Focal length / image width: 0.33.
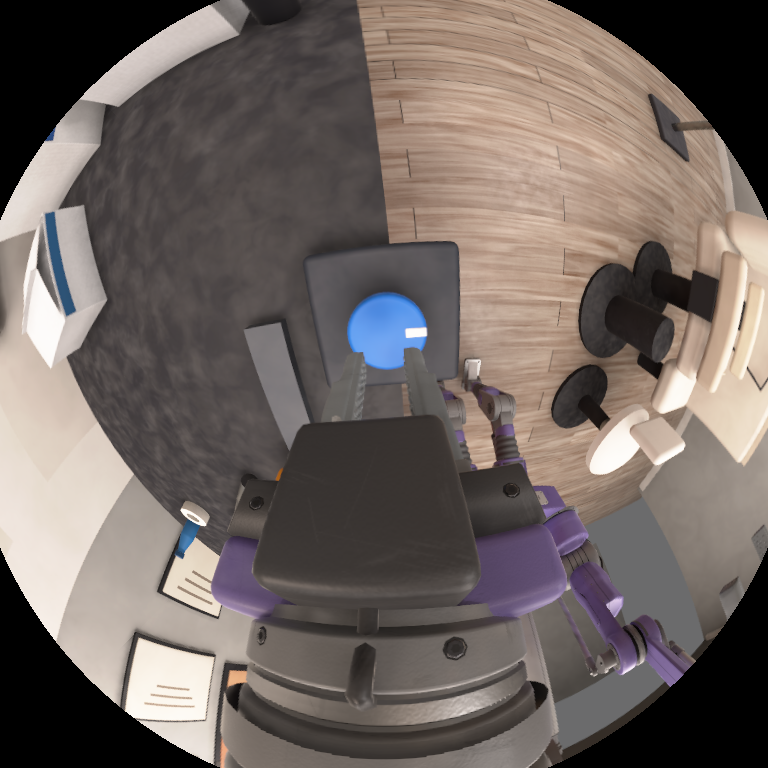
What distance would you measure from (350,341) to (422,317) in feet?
0.209

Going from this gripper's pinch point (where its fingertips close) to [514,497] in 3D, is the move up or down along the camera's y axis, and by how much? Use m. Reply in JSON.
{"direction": "down", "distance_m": 0.043}

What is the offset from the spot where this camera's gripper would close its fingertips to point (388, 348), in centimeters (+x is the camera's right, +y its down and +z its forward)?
(0.3, -1.5, 4.5)

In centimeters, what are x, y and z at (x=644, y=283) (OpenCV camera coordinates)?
(161.5, -62.3, 86.0)

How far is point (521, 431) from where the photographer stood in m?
1.476

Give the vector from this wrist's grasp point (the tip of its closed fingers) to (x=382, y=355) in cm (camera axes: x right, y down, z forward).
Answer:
(-0.2, -0.9, 4.9)

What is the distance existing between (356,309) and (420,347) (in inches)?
2.48

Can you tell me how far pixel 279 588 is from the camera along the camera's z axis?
0.023 meters

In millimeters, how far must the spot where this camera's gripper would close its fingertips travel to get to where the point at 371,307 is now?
54

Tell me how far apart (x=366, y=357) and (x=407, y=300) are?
0.199ft

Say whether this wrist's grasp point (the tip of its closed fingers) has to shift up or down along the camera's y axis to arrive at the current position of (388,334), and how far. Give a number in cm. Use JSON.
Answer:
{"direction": "up", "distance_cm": 2.6}

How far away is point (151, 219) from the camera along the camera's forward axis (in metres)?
0.179

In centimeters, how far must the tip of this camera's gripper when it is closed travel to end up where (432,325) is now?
9.7

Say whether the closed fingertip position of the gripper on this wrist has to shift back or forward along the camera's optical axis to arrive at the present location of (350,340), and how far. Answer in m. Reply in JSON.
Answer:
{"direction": "forward", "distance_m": 0.042}

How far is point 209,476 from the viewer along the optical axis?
1.427 feet

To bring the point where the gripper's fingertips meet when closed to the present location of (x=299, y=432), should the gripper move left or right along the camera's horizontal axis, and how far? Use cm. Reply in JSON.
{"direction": "left", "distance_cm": 1.8}

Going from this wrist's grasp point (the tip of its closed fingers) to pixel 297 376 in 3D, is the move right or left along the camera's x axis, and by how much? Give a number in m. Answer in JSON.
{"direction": "left", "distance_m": 0.106}

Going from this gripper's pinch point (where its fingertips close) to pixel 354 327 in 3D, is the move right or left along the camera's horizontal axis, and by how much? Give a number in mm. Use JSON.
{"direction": "left", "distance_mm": 25}

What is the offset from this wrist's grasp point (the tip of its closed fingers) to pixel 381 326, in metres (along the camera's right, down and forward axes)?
(-0.002, -0.032, 0.035)

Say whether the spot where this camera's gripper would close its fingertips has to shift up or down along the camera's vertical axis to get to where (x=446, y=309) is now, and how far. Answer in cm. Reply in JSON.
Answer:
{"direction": "up", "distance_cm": 5.7}
